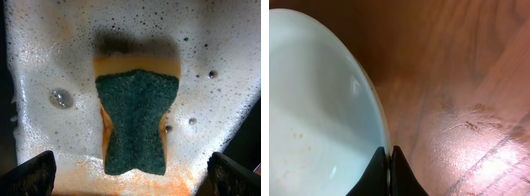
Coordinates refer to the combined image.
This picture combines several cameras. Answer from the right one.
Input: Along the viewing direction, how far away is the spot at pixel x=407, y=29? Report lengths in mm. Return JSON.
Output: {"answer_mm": 157}
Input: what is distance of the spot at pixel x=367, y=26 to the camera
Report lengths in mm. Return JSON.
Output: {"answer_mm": 160}
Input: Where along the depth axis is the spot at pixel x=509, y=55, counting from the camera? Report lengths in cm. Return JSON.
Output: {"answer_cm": 15.1}
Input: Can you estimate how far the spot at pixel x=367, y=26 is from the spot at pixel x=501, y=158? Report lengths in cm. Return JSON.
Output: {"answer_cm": 17.1}
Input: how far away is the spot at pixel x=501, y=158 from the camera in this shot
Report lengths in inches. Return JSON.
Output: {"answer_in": 6.5}
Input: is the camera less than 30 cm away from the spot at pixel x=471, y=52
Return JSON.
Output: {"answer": true}
